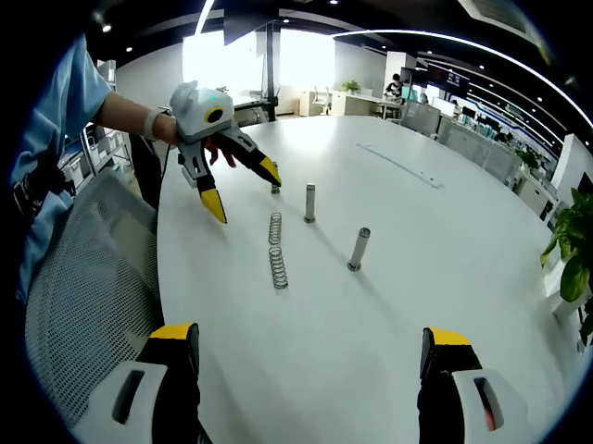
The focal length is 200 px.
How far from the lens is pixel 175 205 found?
1.058 feet

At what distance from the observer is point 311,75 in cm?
357.0

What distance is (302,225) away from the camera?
285mm

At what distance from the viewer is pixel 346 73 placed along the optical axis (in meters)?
3.67

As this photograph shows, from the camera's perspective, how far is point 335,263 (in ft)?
0.78

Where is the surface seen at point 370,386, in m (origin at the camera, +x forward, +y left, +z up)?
(0.135, -0.060, -0.138)

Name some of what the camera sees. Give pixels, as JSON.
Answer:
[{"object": "grey mesh office chair", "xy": [84, 268]}]

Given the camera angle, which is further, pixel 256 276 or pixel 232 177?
pixel 232 177

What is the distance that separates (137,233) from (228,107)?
0.879ft

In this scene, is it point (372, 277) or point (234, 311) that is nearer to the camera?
point (234, 311)

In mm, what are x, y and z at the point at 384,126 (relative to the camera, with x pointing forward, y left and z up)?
(820, -398, 551)

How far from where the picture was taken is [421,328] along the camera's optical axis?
172mm

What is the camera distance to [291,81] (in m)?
3.59

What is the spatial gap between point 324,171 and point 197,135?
27.3 centimetres

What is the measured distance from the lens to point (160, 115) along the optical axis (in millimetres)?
203

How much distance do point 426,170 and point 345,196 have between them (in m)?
0.32

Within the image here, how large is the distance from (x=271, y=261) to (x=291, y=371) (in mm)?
129
